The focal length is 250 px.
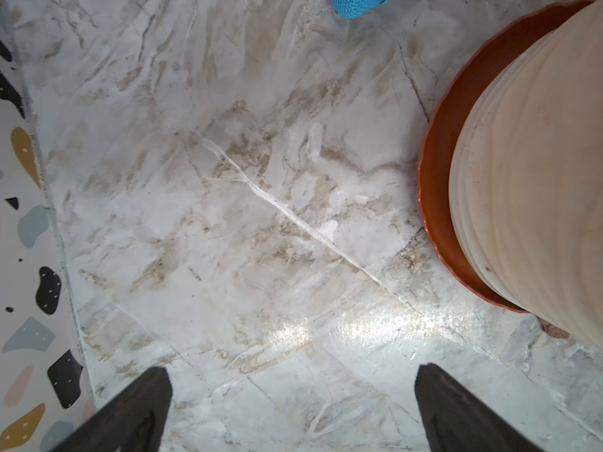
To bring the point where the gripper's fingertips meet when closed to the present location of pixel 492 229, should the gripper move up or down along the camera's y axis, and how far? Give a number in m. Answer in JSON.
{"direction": "up", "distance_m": 0.051}

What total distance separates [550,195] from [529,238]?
0.078 feet

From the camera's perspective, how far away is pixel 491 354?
0.242 meters

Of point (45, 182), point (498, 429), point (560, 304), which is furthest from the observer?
point (45, 182)

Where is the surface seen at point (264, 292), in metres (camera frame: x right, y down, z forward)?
(-0.036, 0.060, 0.238)

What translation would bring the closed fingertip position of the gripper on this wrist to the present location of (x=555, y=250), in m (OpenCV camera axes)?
(0.122, -0.043, 0.029)

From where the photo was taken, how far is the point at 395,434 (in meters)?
0.252

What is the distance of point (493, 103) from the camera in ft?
0.560

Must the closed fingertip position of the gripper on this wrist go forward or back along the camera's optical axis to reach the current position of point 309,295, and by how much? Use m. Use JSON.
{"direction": "forward", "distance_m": 0.145}

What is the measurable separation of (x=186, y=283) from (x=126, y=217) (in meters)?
0.081

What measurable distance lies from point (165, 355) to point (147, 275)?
79 millimetres

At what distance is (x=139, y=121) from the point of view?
0.731ft

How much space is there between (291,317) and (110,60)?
267 mm

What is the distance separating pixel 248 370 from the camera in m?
0.247

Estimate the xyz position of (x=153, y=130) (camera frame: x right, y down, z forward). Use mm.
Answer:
(-131, -79, 224)

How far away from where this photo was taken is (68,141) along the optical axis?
0.225 meters

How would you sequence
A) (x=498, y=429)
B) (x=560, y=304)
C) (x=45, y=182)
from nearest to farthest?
(x=498, y=429), (x=560, y=304), (x=45, y=182)

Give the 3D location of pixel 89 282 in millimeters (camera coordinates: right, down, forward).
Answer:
(-207, 52, 239)

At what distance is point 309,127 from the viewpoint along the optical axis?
22.2 centimetres

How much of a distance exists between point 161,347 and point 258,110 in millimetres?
233

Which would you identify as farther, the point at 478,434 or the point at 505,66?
the point at 505,66

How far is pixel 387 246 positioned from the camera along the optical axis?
232 mm

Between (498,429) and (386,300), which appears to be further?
(386,300)

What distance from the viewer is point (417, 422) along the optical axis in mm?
250

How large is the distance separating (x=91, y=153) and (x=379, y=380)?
33.7 centimetres

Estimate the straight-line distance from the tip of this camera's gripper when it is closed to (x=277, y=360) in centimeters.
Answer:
16.9

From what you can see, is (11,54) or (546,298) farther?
(11,54)
